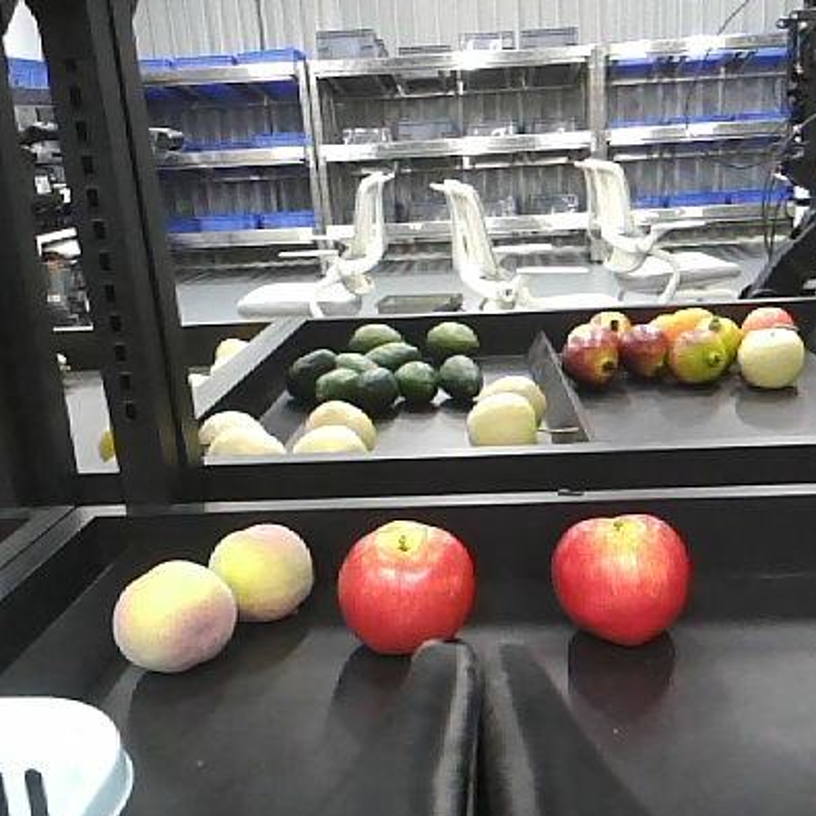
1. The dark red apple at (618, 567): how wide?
About 9.4 cm
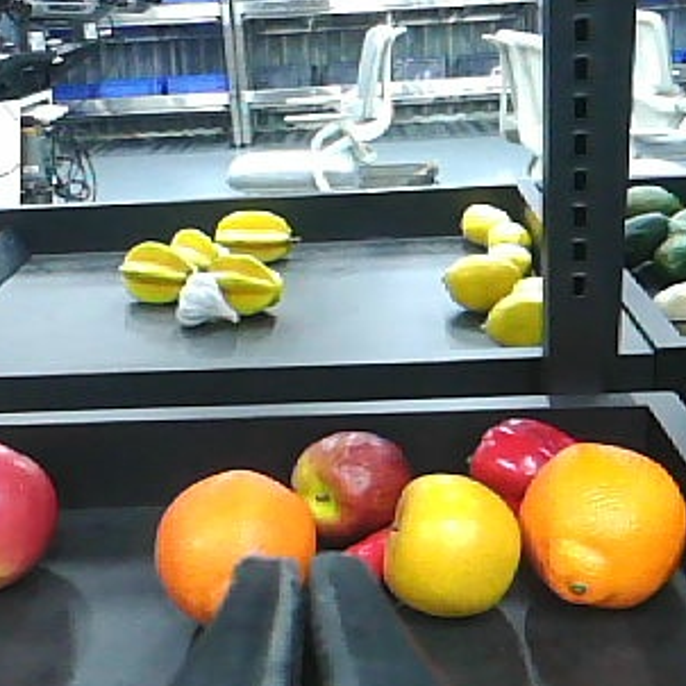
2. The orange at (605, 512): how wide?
About 9.3 cm
